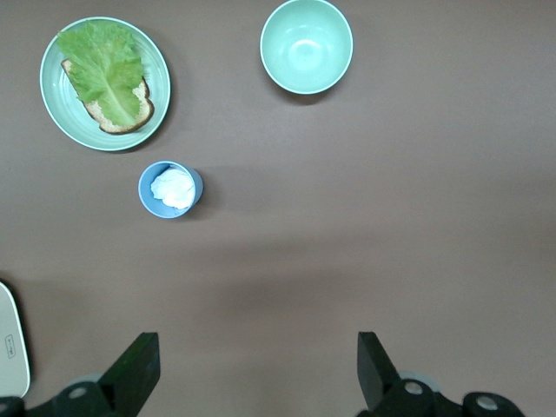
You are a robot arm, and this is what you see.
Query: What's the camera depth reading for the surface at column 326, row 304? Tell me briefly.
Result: Looks like 23.3 inches.
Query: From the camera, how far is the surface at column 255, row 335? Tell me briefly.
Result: Roughly 23.5 inches.
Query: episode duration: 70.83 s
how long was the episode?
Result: The episode lasted 70.83 s.
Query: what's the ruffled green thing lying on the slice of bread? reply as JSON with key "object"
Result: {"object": "lettuce leaf"}
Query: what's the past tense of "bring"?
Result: brought
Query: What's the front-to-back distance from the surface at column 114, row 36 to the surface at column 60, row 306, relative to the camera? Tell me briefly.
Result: The surface at column 60, row 306 sits 3.4 inches further back.
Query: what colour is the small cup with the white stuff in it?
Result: light blue
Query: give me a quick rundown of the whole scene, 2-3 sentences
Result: A plain brownish-grey surface holds a plate with topped bread, an empty bowl, and a small cup with something white in it. Part of a white rounded object shows at the left edge. Two black gripper fingers come in from the bottom.
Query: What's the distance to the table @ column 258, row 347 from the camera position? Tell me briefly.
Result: Close to 23.7 inches.
